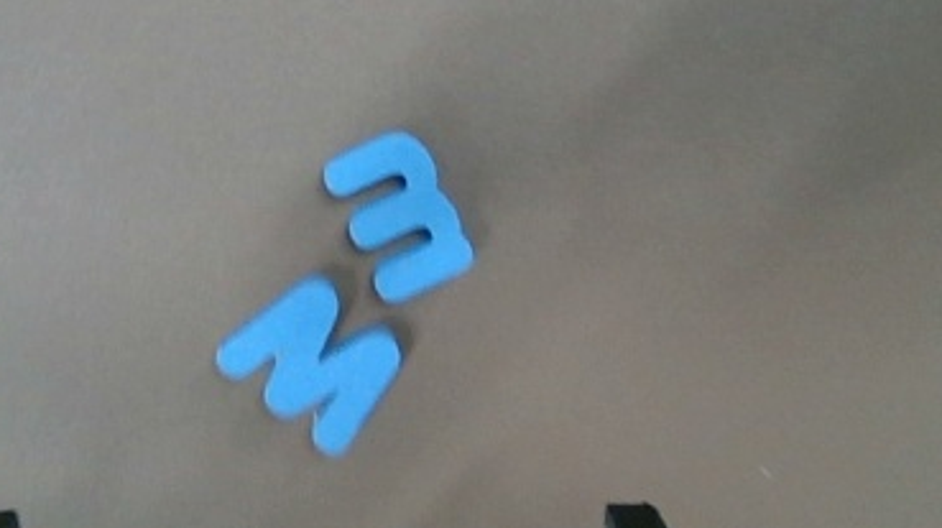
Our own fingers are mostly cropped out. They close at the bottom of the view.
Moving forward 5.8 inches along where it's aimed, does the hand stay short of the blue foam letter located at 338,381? No.
